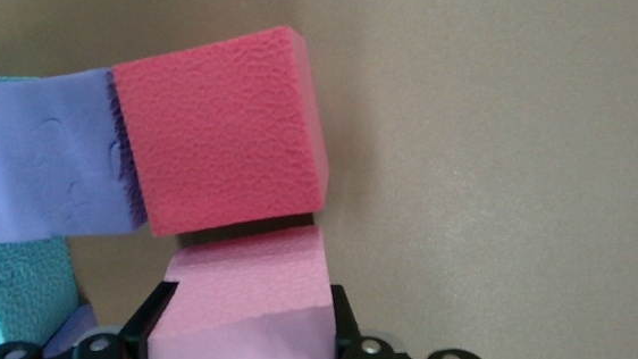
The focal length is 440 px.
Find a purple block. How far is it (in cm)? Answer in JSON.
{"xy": [42, 153], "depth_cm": 15.2}
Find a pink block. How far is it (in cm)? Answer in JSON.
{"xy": [241, 331], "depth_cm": 12.4}
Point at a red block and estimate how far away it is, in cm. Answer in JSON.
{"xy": [221, 132], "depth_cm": 14.0}
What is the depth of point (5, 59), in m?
0.211
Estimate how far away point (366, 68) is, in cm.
18.7
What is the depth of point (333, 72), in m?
0.189
